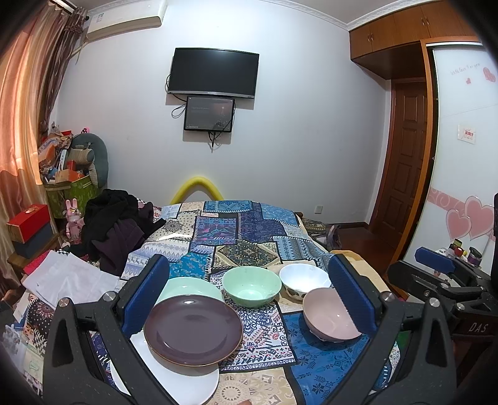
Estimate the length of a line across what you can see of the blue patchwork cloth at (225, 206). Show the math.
True size ≈ 25.2 cm
Edge pixels: (204, 206), (251, 206)
Size in the image = 251 − 204 = 47 px
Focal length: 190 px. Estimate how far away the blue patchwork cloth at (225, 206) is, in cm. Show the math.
Depth = focal length × true size / size in the image = 190 × 25.2 / 47 = 101.9 cm
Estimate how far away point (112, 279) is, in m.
0.517
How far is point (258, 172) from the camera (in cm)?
174.3
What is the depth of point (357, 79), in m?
1.579
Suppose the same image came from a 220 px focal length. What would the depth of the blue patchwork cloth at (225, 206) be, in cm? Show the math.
Depth = focal length × true size / size in the image = 220 × 25.2 / 47 = 118.0 cm
